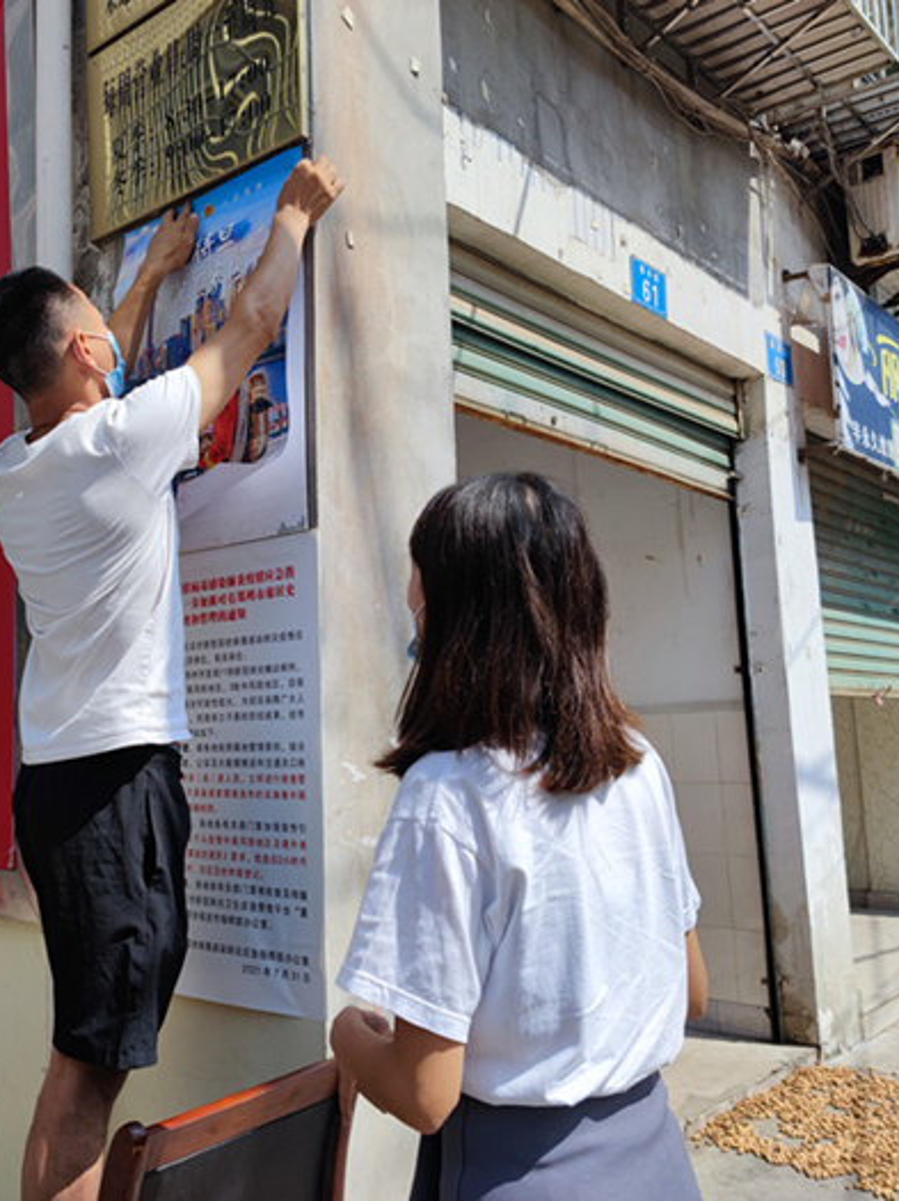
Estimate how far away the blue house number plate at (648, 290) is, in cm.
416.4
